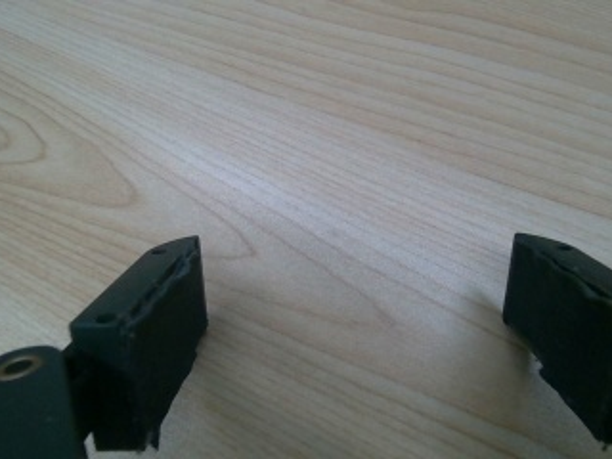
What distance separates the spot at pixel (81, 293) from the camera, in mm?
109
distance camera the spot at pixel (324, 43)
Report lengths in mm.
156
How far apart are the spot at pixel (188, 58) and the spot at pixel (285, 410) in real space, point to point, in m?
0.125
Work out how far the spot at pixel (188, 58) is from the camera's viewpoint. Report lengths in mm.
153
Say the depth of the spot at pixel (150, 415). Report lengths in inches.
2.6
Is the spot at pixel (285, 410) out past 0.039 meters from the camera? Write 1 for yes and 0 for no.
1
